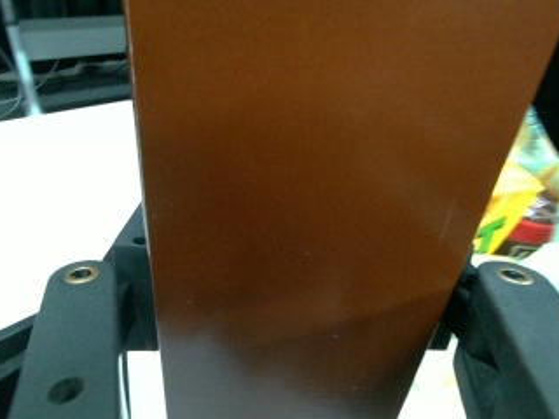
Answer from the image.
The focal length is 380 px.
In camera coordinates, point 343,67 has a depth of 5.0 cm.
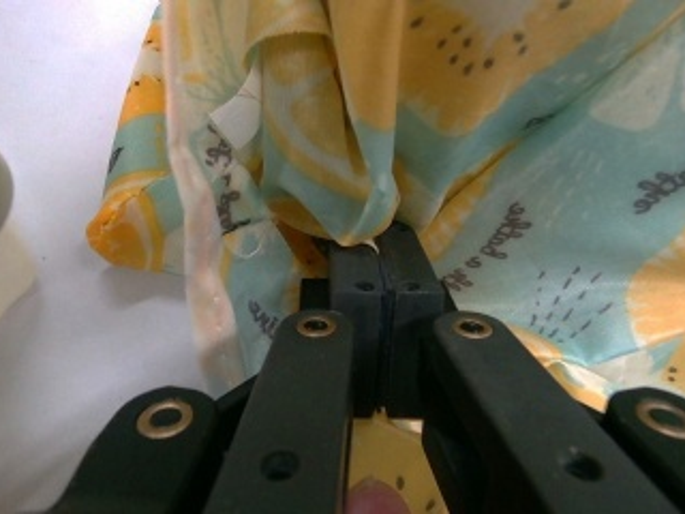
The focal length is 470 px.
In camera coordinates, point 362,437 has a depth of 8.4 cm.
